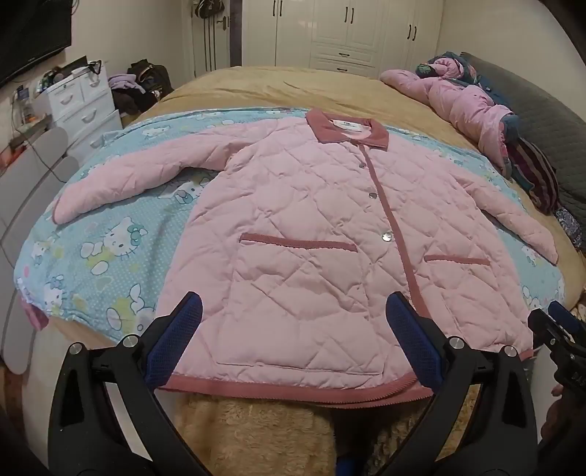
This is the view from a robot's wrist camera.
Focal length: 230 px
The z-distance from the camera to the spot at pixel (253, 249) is 26.0 centimetres.
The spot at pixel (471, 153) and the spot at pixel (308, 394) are 96.4 centimetres apart.
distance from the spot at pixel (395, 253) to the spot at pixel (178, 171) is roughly 38.1 centimetres
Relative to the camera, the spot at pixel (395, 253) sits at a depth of 27.8 centimetres.
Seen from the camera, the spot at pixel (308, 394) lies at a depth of 13.7 centimetres.
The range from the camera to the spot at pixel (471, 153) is 64.3 centimetres.
